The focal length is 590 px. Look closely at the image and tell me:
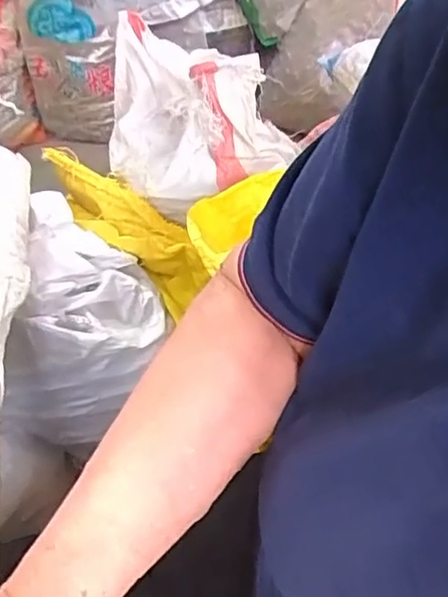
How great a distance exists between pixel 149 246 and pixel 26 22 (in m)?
0.86

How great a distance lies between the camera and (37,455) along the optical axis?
2.599ft

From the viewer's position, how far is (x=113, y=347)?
0.77 m

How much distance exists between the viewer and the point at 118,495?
303 millimetres

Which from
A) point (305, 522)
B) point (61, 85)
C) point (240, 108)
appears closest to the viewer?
point (305, 522)

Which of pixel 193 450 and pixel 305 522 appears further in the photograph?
pixel 193 450

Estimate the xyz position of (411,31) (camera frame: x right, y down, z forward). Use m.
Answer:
(0.076, -0.108, 0.226)

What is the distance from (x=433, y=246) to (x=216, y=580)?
0.40m

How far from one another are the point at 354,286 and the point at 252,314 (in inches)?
3.55

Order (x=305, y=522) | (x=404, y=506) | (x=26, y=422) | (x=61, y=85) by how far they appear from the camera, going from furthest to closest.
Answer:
1. (x=61, y=85)
2. (x=26, y=422)
3. (x=305, y=522)
4. (x=404, y=506)

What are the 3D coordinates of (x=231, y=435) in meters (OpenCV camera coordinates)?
(0.006, 0.077, 0.337)

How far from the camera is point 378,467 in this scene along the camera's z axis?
242mm

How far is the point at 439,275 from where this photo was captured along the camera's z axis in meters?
0.23

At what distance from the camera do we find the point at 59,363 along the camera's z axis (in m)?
0.75

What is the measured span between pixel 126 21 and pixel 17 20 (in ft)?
2.06

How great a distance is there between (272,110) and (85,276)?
3.197 feet

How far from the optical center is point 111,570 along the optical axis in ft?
0.96

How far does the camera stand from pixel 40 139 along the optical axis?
1.67 m

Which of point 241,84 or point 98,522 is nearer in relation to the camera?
point 98,522

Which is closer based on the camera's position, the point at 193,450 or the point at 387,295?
the point at 387,295

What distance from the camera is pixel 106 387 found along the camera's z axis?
0.78 m

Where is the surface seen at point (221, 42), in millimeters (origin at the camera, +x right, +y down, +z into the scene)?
(-3, -690, 1566)

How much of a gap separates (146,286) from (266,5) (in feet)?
3.37
